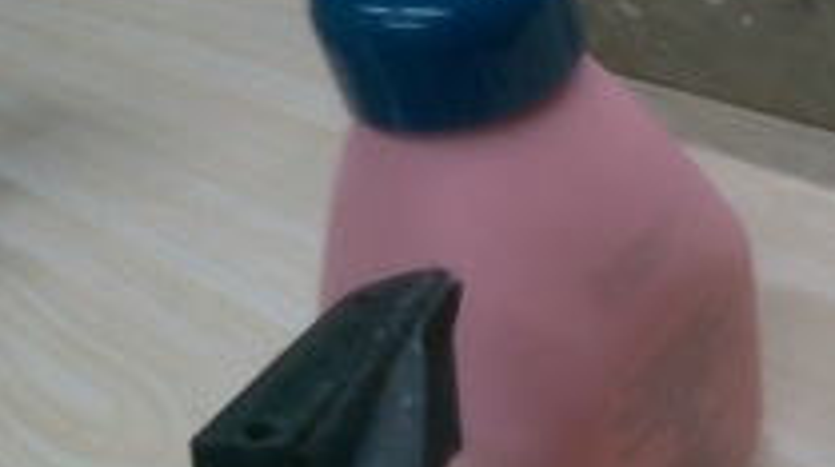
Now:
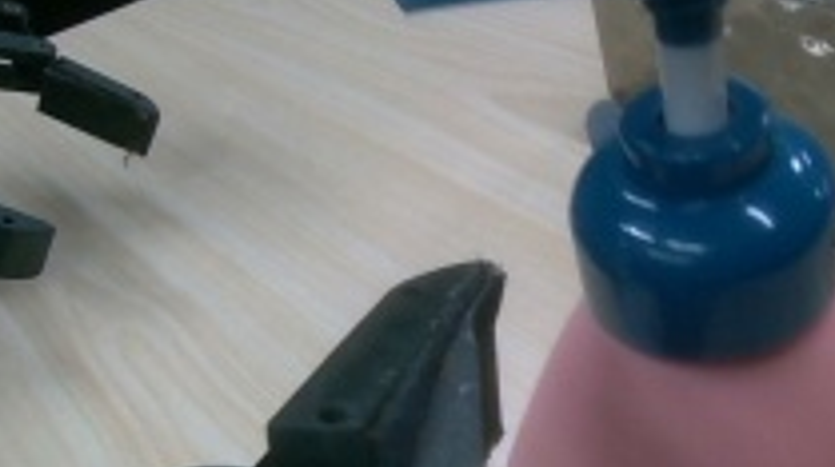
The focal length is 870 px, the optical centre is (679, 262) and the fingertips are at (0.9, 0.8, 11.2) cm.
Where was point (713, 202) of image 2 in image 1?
out of view
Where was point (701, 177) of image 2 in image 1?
out of view
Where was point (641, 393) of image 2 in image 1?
[397, 173]
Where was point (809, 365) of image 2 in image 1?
[559, 137]
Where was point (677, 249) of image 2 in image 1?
[408, 15]
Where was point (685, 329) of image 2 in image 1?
[428, 98]
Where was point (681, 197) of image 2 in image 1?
out of view
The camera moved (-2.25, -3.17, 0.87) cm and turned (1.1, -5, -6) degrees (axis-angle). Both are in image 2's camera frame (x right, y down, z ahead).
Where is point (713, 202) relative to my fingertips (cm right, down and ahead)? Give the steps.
Same point in image 1: out of view, so can't triangulate
Estimated depth ≈ 10.9 cm
Right of the camera = (x - centre x) * depth / focal length = (713 - 679) * 10.9 / 870 = 0.4 cm
Down from the camera = (y - centre y) * depth / focal length = (202 - 262) * 10.9 / 870 = -0.8 cm
Offset = (right, down, depth) - fingertips = (0.4, -0.8, 10.9) - (0.9, 0.8, 11.2) = (-0.5, -1.6, -0.3) cm
Between the fingers? maybe
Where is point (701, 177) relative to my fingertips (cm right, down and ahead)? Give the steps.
Same point in image 1: out of view, so can't triangulate
Estimated depth ≈ 10.8 cm
Right of the camera = (x - centre x) * depth / focal length = (701 - 679) * 10.8 / 870 = 0.3 cm
Down from the camera = (y - centre y) * depth / focal length = (177 - 262) * 10.8 / 870 = -1.1 cm
Offset = (right, down, depth) - fingertips = (0.3, -1.1, 10.8) - (0.9, 0.8, 11.2) = (-0.6, -1.9, -0.4) cm
Between the fingers? no
